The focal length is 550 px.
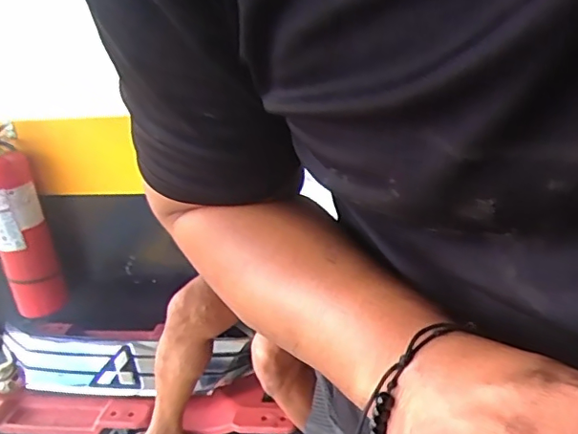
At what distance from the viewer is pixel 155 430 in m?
1.39

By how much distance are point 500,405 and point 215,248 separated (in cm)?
19.9

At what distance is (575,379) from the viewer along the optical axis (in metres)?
0.18

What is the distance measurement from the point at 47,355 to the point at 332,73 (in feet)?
5.94

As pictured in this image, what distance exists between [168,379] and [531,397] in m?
1.27

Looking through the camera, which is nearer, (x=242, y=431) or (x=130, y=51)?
(x=130, y=51)

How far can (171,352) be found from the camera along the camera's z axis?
1308 millimetres

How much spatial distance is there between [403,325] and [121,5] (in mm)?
189

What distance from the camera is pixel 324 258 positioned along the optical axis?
31.0cm

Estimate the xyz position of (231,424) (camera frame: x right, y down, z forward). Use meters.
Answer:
(-0.148, 0.540, 1.431)

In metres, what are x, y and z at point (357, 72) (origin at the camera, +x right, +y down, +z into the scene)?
(0.026, -0.055, 0.206)

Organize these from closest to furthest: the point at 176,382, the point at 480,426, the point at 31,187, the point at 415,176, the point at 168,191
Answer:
the point at 480,426 < the point at 415,176 < the point at 168,191 < the point at 176,382 < the point at 31,187

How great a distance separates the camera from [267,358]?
109.8 centimetres

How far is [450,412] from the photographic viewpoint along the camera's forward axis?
20.1 centimetres

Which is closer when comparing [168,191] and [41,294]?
[168,191]

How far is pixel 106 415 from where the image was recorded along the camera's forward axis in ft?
4.98

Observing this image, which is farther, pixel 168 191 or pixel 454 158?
pixel 168 191

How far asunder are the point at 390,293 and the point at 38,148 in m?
1.57

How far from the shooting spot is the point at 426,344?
24.2 cm

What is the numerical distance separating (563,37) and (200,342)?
123.4 cm

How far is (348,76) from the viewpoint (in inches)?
8.24

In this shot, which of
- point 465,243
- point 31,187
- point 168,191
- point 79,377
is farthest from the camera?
point 79,377

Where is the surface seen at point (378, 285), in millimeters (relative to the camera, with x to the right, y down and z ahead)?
(46, 35, 278)
